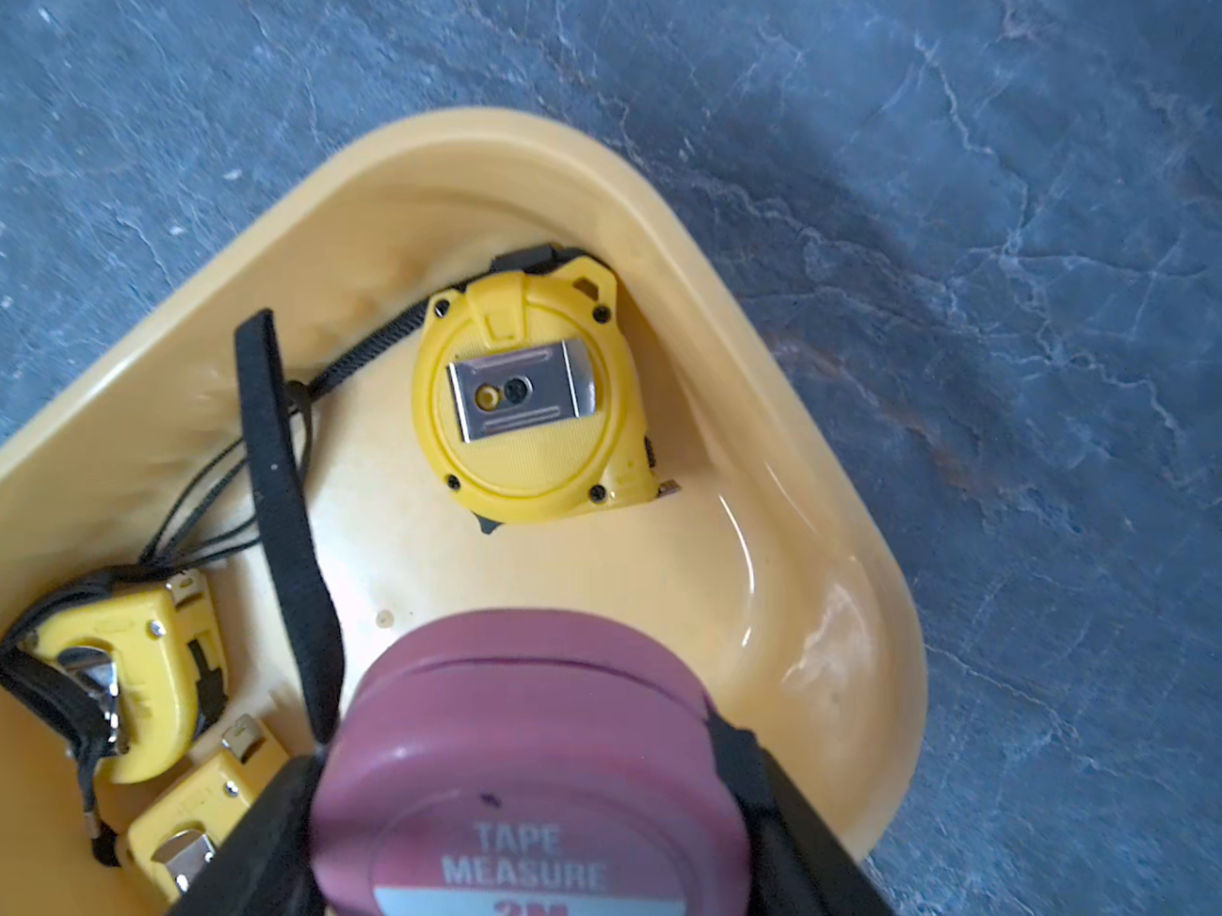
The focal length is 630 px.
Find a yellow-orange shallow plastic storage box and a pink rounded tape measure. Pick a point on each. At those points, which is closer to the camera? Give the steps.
Yellow-orange shallow plastic storage box: at (747, 568), depth ≈ 18.0 cm
Pink rounded tape measure: at (534, 850), depth ≈ 7.3 cm
Comparison: 7.3 < 18.0
Answer: pink rounded tape measure
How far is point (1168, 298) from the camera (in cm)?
16.1
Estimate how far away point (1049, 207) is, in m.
0.164
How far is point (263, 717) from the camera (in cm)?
20.7
